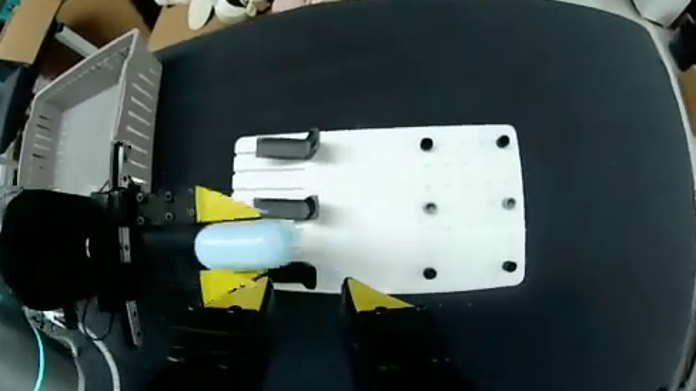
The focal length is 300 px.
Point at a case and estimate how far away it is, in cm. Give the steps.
Pixel: (248, 244)
Edges: (246, 221), (246, 270)
Span in pixels = 270 - 221 = 49 px
Actual span ≈ 2.2 cm
Distance = focal length × actual span / span in pixels = 300 × 2.2 / 49 = 13.5 cm
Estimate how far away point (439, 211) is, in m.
0.26
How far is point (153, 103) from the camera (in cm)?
38.1
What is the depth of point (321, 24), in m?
0.35
